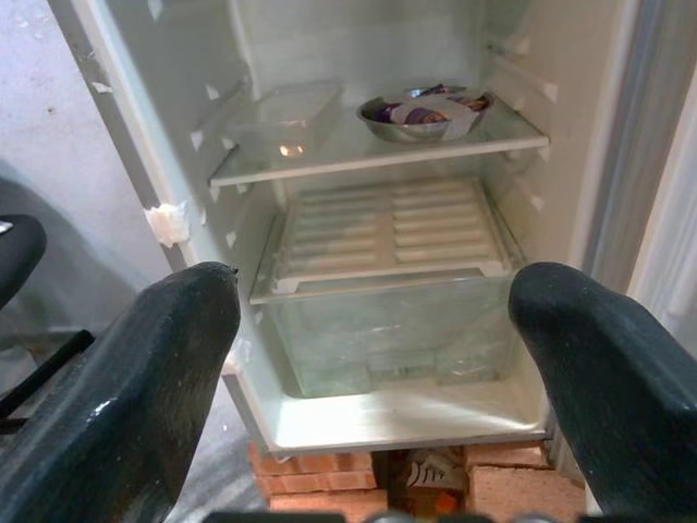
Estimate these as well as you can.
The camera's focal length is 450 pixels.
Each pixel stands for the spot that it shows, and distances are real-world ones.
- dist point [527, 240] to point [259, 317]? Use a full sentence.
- The real-world distance between point [527, 240] and point [259, 317] is approximately 0.366 meters.
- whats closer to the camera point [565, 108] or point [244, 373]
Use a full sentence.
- From the camera's viewpoint, the closer of point [565, 108] and point [244, 373] is point [565, 108].
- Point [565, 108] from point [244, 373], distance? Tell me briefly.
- The straight-line distance between point [565, 108] and point [244, 373] is 0.471 meters.
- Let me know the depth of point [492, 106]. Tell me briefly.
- Measured from the camera, point [492, 106] is 0.503 meters away.
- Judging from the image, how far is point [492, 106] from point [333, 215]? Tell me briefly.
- The estimated distance from point [333, 215] to point [492, 106] is 0.294 meters.
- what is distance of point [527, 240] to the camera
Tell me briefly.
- The z-distance from the camera to point [527, 240] is 0.560 meters.
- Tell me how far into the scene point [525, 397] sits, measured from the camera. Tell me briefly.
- The range from the camera to point [525, 397] is 0.651 meters.
